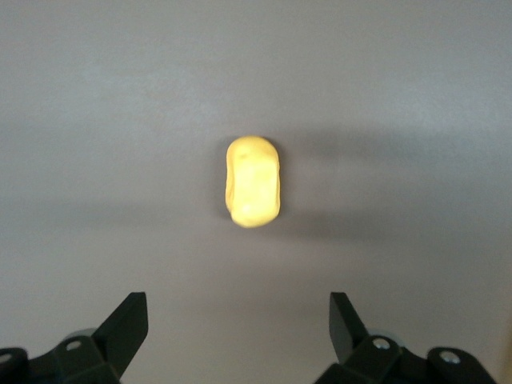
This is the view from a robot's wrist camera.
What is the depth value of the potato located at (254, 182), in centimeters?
From the lens, the potato located at (254, 182) is about 28.1 centimeters away.
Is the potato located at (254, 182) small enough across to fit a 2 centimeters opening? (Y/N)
N
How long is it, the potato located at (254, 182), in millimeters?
The estimate for the length of the potato located at (254, 182) is 87 millimeters.
